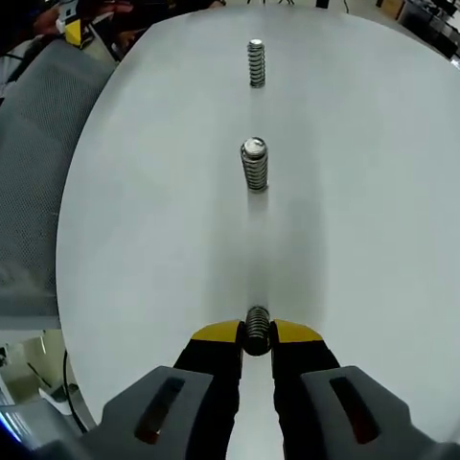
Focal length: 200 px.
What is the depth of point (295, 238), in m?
0.153
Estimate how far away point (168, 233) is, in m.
0.157
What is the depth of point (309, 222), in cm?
15.4
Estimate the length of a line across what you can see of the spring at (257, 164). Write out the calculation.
Real span ≈ 1.5 cm
Edge pixels: (242, 164), (267, 164)
Span in pixels = 267 − 242 = 25 px
